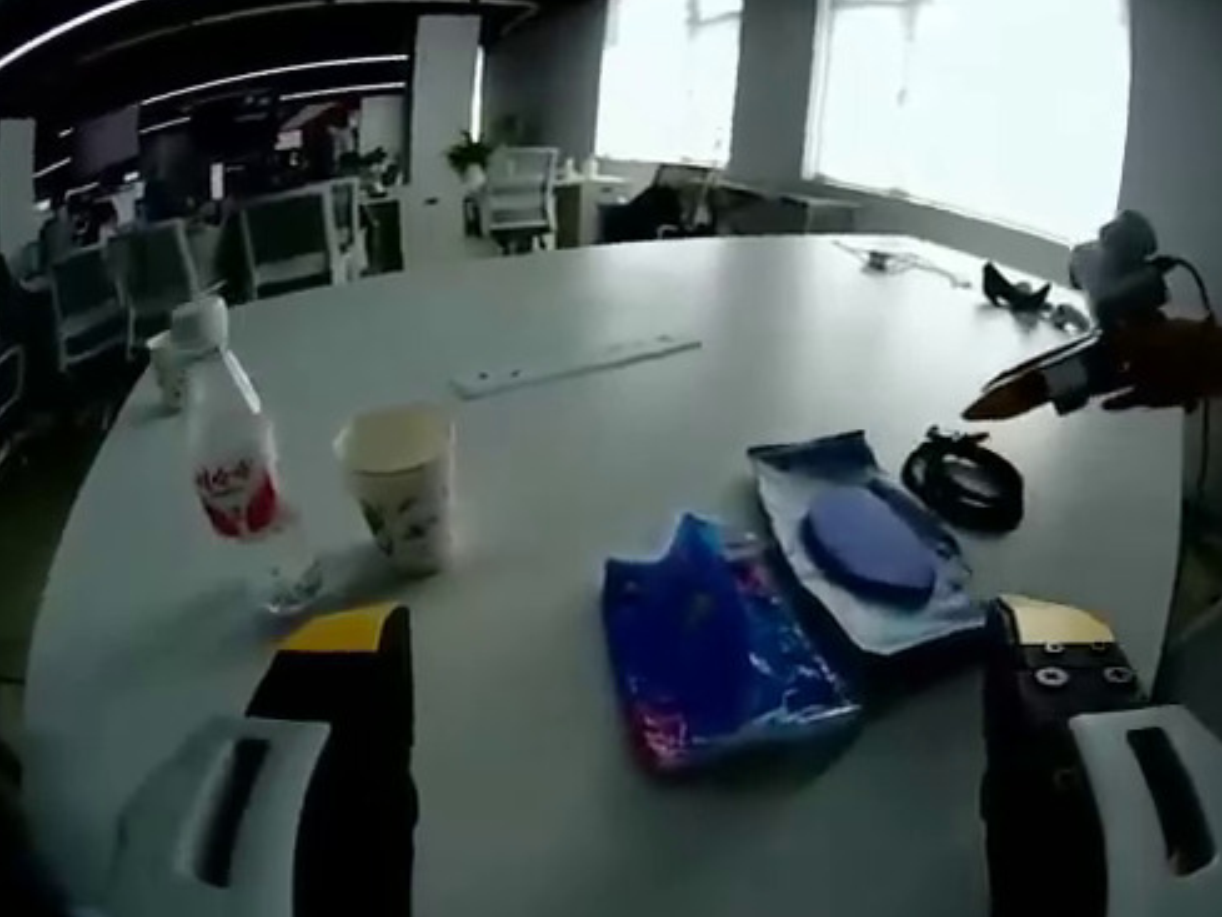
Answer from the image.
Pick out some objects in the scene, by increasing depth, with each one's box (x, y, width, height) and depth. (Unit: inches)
blue plastic snack bag: [602, 515, 258, 257], 8.7 in
paper cup: [335, 405, 117, 170], 11.2 in
blue oval object: [802, 485, 138, 122], 12.3 in
blue plastic snack bag: [747, 432, 238, 225], 14.7 in
coiled black cable: [902, 427, 123, 105], 15.3 in
white power strip: [452, 335, 250, 65], 19.6 in
office chair: [240, 185, 102, 112], 64.2 in
office chair: [602, 165, 115, 77], 105.7 in
office chair: [480, 147, 77, 105], 119.6 in
green potted plant: [445, 130, 50, 60], 123.3 in

